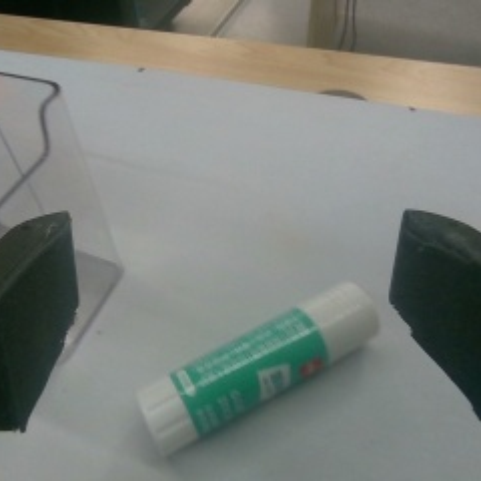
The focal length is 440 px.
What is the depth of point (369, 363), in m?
0.183
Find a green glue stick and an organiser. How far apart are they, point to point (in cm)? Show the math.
Green glue stick: pixel (237, 375), depth ≈ 15.9 cm
Organiser: pixel (11, 161), depth ≈ 17.3 cm
Difference across the image ≈ 12.0 cm
Depth difference = 17.3 − 15.9 = 1.4 cm
Straight-line distance = √(difference across the image² + depth difference²) = √(12.0² + 1.4²) = 12.1 cm
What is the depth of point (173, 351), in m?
0.193
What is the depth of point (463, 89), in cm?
33.6
